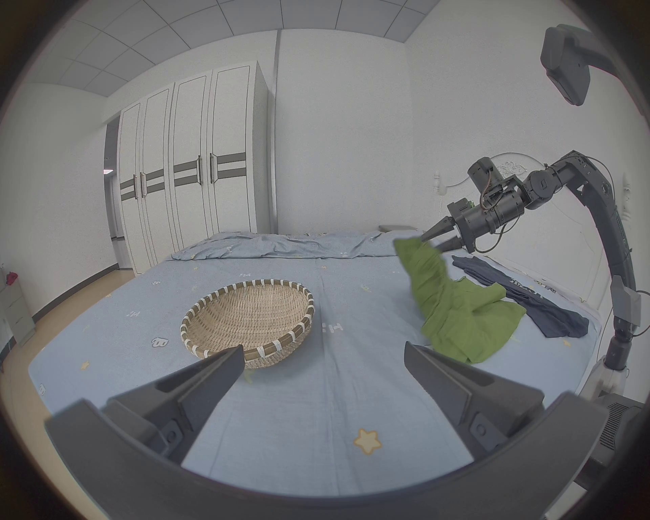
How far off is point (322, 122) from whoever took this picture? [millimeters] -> The depth is 1524mm.
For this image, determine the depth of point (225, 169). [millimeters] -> Its depth is about 1153mm.
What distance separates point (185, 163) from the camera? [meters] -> About 1.082m from the camera.
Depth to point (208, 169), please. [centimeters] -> Roughly 113.1cm.
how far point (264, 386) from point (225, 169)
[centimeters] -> Looks like 144.9cm.
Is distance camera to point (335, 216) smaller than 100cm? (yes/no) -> No
